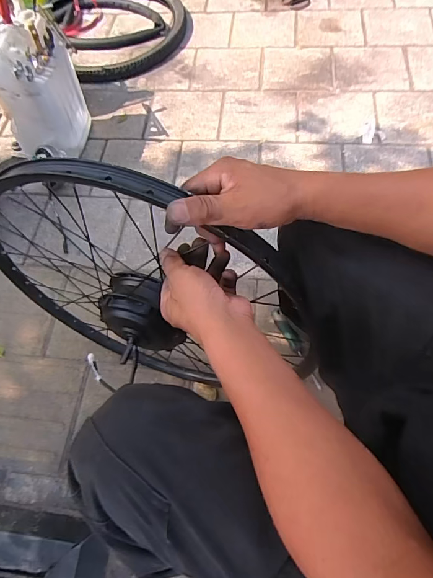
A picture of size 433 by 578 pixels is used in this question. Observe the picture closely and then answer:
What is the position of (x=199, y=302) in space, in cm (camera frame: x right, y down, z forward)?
(-1.7, 1.4, 37.2)

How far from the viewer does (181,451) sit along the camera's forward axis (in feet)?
1.004

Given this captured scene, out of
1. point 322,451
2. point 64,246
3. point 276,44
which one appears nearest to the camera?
point 322,451

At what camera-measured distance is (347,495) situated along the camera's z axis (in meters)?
0.256

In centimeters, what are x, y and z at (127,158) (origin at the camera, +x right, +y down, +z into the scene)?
(-27.6, -39.8, 114.2)

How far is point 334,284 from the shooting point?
412 millimetres

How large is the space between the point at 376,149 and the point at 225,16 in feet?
2.812

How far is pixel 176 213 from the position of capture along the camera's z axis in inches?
13.73

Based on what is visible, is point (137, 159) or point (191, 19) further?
point (191, 19)

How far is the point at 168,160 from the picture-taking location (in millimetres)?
1146

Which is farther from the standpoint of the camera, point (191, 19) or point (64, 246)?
point (191, 19)

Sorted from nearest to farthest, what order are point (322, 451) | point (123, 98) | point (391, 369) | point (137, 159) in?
1. point (322, 451)
2. point (391, 369)
3. point (137, 159)
4. point (123, 98)

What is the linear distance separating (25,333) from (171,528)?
754 mm

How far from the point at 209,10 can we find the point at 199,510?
5.889 feet

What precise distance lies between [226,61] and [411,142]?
71.1 centimetres

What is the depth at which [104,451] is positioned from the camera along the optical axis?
0.997ft

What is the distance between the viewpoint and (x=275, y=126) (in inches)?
48.23

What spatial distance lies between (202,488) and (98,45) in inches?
63.11

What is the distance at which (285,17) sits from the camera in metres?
1.492

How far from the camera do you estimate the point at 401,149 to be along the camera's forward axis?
1.149m

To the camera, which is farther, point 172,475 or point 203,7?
point 203,7

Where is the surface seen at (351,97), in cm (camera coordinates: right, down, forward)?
(44.2, -62.8, 126.1)

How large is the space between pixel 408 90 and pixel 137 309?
1255 millimetres
